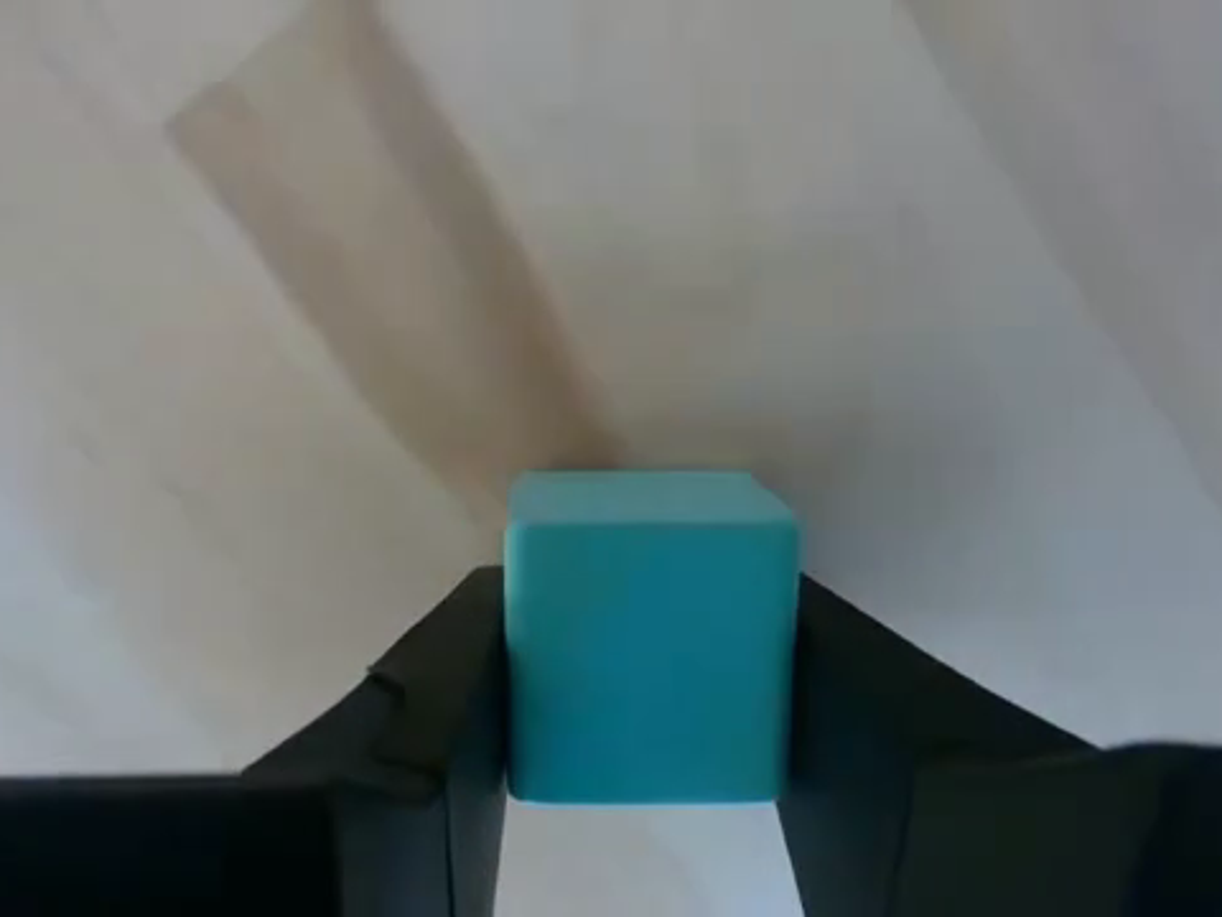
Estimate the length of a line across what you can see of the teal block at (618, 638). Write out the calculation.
True span ~ 2.8 cm
Edge pixels: (507, 638), (793, 638)
Span in the image = 793 - 507 = 286 px
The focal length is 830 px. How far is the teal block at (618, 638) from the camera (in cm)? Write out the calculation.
Distance from the camera = focal length * true span / span in the image = 830 * 2.8 / 286 = 8.1 cm
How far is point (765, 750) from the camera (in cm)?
8.1
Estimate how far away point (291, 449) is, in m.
0.112
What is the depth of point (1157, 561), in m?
0.113
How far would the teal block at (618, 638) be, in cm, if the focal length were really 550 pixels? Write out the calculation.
Distance from the camera = focal length * true span / span in the image = 550 * 2.8 / 286 = 5.4 cm
